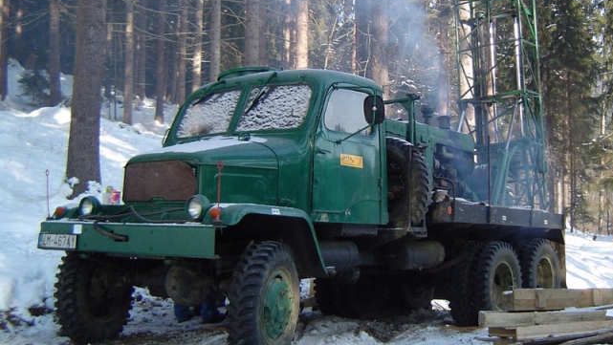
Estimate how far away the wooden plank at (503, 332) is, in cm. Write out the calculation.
Edge pixels: (488, 332), (516, 332)
True size ~ 25.8 cm
Size in pixels = 516 - 488 = 28 px
Focal length ~ 650 px
Distance from the camera = focal length * true size / size in pixels = 650 * 25.8 / 28 = 598.9 cm
